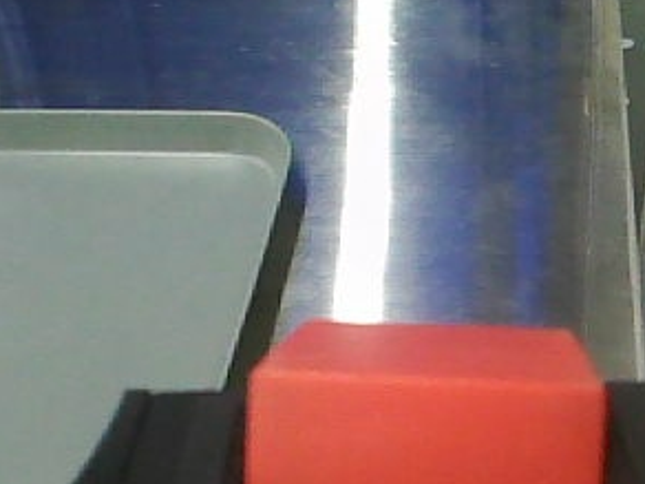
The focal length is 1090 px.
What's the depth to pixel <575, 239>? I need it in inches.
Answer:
Roughly 16.0 inches.
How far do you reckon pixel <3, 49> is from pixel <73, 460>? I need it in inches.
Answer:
Roughly 10.6 inches.
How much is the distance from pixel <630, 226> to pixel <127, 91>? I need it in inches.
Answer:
Roughly 9.3 inches.
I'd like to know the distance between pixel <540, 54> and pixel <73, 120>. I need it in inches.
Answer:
Roughly 8.3 inches.
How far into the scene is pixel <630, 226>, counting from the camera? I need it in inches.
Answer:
Roughly 16.2 inches.
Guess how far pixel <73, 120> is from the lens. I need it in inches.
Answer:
Roughly 18.7 inches.
